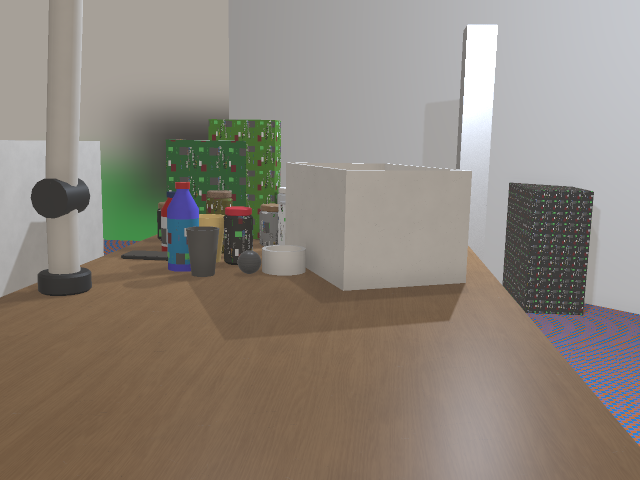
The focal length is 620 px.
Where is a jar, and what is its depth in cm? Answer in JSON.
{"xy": [237, 233], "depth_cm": 134.0}
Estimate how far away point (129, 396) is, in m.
0.654
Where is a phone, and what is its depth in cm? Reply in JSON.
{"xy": [146, 255], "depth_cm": 140.5}
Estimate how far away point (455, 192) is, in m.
1.189
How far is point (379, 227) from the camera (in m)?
1.147
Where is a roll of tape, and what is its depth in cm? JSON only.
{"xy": [283, 260], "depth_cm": 125.7}
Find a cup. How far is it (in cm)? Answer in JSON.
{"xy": [202, 249], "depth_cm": 121.8}
